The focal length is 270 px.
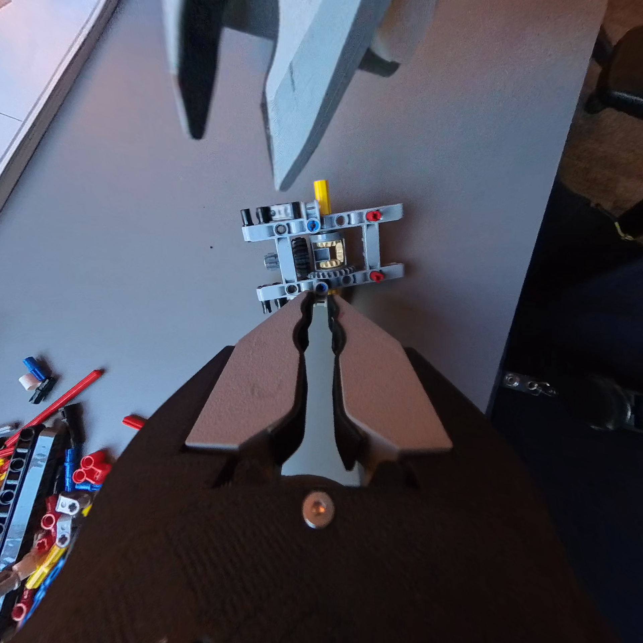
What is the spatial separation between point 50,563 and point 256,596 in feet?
0.627

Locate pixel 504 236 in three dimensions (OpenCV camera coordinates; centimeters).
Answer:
(11.7, -5.4, 17.3)

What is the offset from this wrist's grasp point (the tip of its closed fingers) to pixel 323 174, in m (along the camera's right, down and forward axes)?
(0.001, -0.082, 0.026)

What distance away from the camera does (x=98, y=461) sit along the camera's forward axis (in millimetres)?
153

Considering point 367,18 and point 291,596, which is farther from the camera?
point 367,18

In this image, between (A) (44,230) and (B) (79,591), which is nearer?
(B) (79,591)

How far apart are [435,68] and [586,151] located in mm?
1182

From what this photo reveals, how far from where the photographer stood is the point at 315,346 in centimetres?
16.6

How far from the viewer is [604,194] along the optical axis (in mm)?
909

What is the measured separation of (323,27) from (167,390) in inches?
6.93

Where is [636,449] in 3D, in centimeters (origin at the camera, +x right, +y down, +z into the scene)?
(15.9, 6.5, 13.6)

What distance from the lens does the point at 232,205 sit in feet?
0.579

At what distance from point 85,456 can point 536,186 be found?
319mm

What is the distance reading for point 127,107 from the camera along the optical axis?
18.5 centimetres

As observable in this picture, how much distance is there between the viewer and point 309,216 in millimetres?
137

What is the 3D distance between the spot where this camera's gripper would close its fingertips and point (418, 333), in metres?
0.065

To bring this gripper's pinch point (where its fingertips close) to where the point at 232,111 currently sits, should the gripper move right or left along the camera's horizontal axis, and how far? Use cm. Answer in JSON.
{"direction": "left", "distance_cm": 6.1}

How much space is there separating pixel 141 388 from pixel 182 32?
0.546 ft

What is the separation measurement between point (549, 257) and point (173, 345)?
33.4 centimetres

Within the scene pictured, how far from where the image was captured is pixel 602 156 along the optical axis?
0.921 metres

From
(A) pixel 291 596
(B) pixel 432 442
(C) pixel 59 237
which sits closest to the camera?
(A) pixel 291 596

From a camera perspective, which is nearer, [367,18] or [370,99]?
[367,18]

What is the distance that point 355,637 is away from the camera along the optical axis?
0.122ft

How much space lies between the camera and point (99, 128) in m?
0.184

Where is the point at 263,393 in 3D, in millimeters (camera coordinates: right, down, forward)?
(-17, 21, 78)

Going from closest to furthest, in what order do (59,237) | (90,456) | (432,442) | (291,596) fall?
(291,596), (432,442), (90,456), (59,237)

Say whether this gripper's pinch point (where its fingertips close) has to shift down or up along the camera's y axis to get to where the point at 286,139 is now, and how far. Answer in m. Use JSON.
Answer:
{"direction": "up", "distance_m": 0.042}
